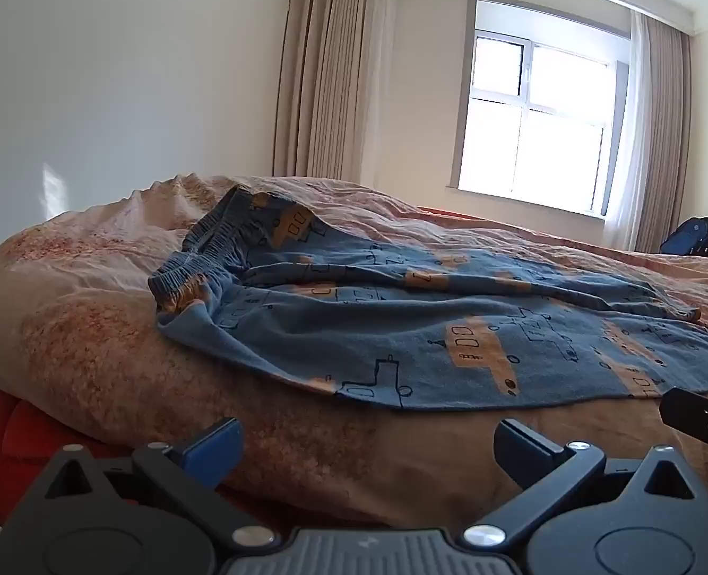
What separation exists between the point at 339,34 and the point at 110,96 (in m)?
1.916

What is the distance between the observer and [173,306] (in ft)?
0.858

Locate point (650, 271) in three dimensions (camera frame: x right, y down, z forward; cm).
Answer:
(59.1, -4.9, 62.6)

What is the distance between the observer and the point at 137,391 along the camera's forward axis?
0.721ft

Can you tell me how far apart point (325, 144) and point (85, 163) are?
1.872 m

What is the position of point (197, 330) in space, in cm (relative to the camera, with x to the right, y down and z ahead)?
(-9.8, 2.5, 23.0)

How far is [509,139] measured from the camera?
3.247 m

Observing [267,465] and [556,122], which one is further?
[556,122]

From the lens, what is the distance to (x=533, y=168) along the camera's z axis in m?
3.271

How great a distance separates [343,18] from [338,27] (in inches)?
3.24

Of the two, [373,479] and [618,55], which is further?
[618,55]

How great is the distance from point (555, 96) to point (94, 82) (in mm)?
3596

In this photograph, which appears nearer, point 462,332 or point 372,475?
point 372,475

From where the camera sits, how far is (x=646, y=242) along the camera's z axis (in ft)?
7.900

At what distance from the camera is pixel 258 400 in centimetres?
21.6

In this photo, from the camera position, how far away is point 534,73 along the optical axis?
3.033 m

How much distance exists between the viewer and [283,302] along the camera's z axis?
0.912ft
